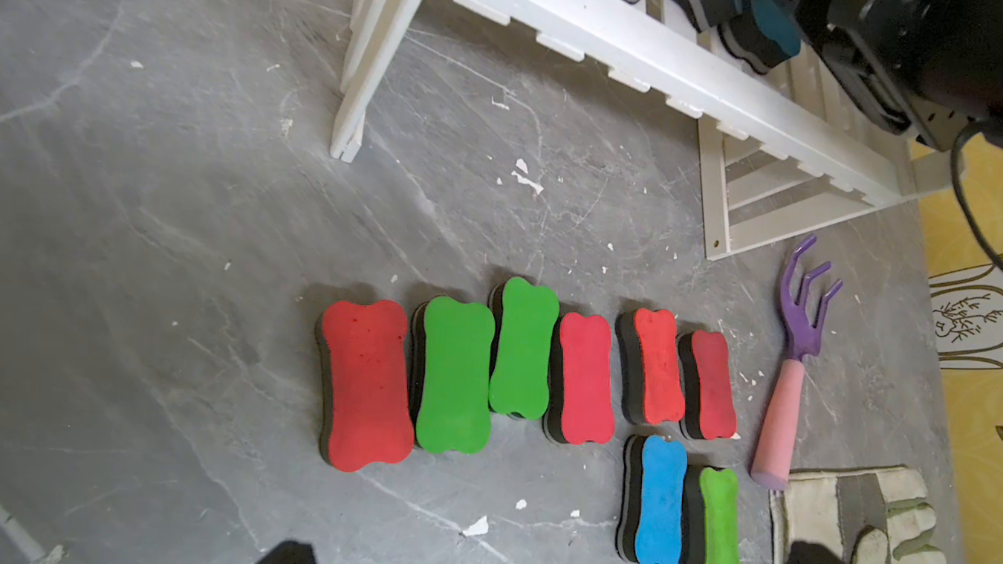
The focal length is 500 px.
48 mm of clearance, enough for the red eraser at (368, 434)? Return a boolean. true
Please estimate the real-world length of the green eraser at (527, 307), taking its longest visible dimension. 72 mm
Depth-wise, which is further back, the green eraser at (527, 307) or the red eraser at (368, 434)? the green eraser
